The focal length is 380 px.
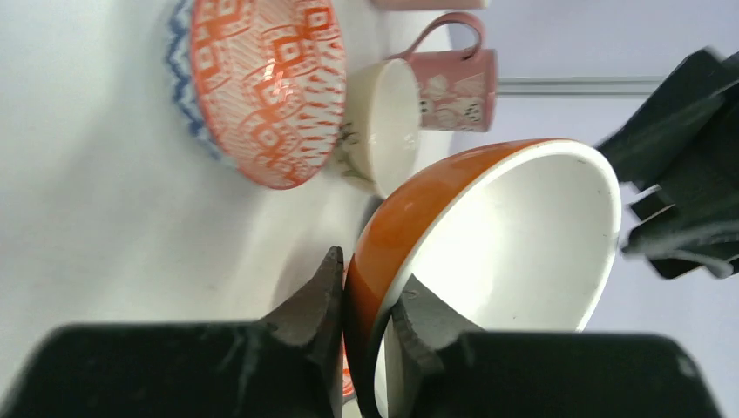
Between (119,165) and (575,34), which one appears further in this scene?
(575,34)

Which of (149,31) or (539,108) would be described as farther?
(539,108)

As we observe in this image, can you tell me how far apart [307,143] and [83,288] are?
0.136 meters

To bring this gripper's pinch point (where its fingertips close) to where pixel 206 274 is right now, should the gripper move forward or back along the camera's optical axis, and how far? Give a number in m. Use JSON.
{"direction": "forward", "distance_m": 0.080}

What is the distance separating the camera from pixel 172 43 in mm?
152

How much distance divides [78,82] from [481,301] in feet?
0.648

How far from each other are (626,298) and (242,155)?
2.000ft

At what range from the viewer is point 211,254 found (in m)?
0.231

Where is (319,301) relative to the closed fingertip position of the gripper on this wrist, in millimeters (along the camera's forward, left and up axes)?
(-58, 11, -4)

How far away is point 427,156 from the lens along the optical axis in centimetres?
61.7

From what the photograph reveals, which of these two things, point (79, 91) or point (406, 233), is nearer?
point (406, 233)

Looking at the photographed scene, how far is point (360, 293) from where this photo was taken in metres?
0.103

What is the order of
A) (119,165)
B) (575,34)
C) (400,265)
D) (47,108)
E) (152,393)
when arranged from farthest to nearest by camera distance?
(575,34)
(119,165)
(47,108)
(400,265)
(152,393)

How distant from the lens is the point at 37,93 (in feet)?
0.469

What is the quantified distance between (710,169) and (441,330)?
0.192 m

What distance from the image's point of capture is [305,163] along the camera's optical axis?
225 mm

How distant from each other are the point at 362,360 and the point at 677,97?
17.2 cm

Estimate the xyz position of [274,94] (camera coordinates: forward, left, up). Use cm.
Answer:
(23.7, 6.1, 7.5)

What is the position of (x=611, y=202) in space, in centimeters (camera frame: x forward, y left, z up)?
(13.3, -8.6, 0.4)

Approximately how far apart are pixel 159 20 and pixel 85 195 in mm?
91

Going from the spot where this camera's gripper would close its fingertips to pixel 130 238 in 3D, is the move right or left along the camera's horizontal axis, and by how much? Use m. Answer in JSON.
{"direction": "left", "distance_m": 0.116}

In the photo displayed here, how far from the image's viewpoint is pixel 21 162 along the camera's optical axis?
14.1 cm

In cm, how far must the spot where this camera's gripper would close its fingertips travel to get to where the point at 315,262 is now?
20.0

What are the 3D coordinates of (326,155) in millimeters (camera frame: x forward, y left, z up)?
(233, 27, 35)

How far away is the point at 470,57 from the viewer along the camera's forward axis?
1.217ft

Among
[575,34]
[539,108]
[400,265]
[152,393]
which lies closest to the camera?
[152,393]

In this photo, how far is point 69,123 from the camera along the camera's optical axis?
15.4cm
